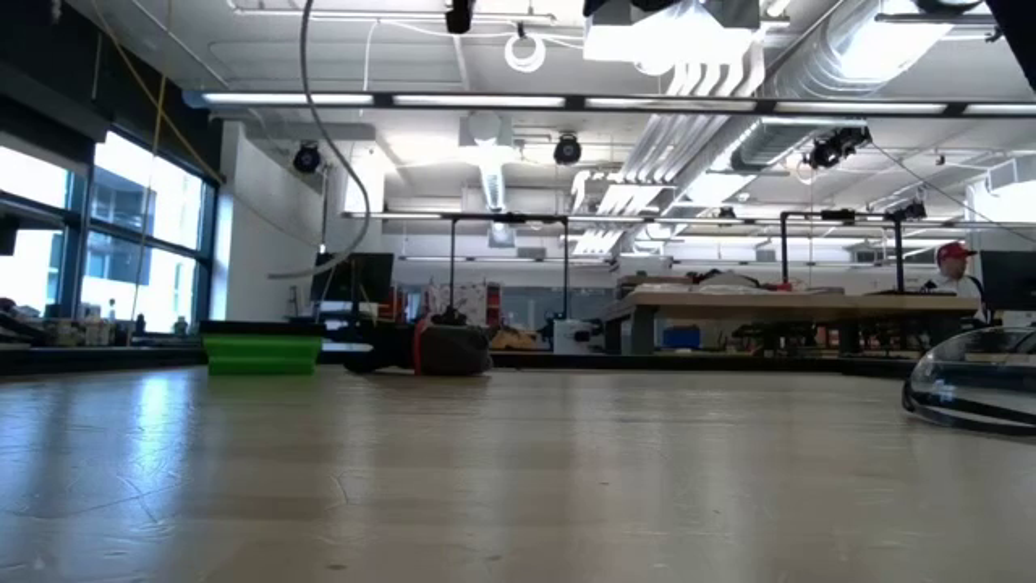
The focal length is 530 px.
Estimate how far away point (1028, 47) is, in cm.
39.8
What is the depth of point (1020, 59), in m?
0.41
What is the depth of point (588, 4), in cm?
42.6
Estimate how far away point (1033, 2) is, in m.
0.38
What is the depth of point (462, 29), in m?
0.51
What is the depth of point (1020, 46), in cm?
40.3
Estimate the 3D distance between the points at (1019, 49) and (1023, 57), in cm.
0.7
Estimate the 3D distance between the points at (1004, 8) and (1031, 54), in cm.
4.1
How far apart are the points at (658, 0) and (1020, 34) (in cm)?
27.2
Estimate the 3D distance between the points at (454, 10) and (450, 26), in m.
0.02
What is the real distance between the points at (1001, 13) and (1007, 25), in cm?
1.0
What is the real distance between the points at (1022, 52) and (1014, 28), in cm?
1.9
